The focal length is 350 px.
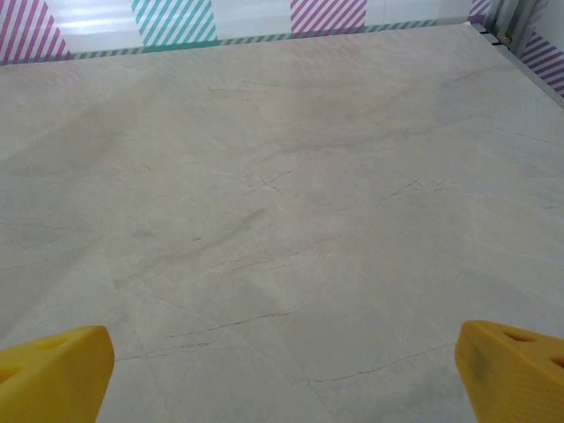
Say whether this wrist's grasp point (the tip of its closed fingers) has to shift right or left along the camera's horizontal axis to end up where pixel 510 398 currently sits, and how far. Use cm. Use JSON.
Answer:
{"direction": "right", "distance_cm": 4.9}

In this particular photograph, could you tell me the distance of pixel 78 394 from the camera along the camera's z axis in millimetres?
81

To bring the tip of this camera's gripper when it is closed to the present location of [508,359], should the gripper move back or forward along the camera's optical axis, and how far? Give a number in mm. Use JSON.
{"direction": "back", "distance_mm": 19}

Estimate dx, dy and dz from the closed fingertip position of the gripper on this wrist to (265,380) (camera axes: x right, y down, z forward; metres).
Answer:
(-0.007, 0.040, 0.061)

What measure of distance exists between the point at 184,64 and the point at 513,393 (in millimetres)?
369

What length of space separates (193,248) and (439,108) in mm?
226

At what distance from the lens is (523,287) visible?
0.18 meters

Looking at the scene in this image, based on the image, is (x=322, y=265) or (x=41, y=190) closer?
(x=322, y=265)

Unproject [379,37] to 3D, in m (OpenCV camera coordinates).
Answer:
(0.110, -0.191, 0.374)

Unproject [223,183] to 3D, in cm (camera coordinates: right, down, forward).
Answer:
(-3.7, -2.0, 23.7)

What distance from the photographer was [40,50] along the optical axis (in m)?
0.40

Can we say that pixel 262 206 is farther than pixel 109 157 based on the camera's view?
No

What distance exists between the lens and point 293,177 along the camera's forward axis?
23.8 cm

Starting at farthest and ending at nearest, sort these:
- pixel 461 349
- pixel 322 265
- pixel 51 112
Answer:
pixel 51 112 → pixel 322 265 → pixel 461 349

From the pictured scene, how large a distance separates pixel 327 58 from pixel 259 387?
1.016 feet

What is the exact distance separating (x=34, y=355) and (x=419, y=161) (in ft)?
0.78

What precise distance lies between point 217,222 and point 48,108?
21.9 cm

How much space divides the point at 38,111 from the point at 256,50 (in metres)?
0.22

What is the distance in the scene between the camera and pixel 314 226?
0.21m

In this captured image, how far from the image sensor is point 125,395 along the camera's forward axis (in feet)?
0.50

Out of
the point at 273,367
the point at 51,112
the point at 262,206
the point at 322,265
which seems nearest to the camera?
the point at 273,367

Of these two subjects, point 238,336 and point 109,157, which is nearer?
point 238,336

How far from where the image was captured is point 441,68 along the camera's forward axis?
0.33 metres

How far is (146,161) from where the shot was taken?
0.26 metres

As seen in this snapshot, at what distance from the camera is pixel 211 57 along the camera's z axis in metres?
0.36

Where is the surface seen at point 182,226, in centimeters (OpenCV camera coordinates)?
(-5.9, 0.9, 21.4)

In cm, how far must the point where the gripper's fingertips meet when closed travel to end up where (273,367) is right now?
7.4
